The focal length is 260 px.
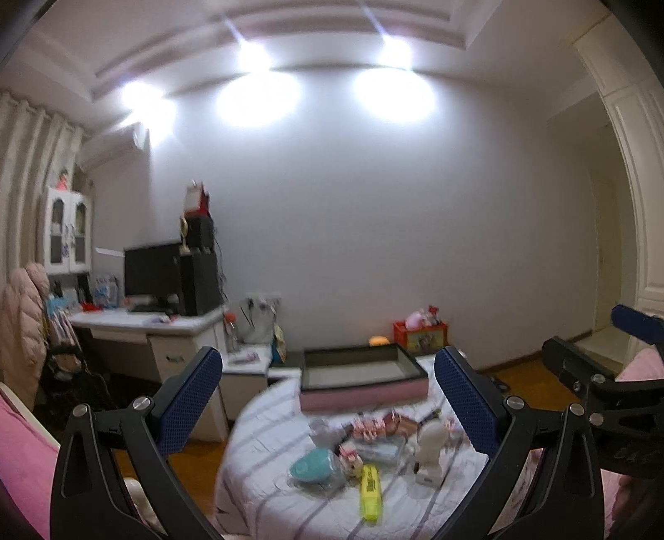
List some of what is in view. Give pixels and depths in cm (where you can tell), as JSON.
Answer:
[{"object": "striped round table", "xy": [299, 508]}, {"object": "yellow highlighter", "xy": [370, 491], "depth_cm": 23.3}, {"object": "teal round case", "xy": [311, 468], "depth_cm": 26.4}, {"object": "white desk", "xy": [157, 329], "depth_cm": 104.5}]

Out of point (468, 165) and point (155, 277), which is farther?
point (468, 165)

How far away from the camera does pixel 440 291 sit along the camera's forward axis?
65.29 inches

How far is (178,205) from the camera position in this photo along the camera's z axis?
156.3 cm

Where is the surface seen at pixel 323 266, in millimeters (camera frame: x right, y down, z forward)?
(-55, -20, 1615)

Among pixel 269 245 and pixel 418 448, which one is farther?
pixel 269 245

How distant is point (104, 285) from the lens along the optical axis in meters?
1.514

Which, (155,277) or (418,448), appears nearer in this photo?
(418,448)

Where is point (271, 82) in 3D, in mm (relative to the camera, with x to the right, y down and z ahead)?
(-458, -1449, 1550)

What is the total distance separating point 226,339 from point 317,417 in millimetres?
1203

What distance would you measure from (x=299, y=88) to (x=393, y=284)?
1.582 m

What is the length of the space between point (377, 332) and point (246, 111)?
6.013ft

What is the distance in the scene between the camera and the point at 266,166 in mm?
1575

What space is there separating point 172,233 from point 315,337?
49.32 inches

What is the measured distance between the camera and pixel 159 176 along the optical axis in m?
1.548

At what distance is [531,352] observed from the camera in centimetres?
171.8

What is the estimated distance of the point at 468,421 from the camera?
7.2cm

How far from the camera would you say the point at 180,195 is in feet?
5.119
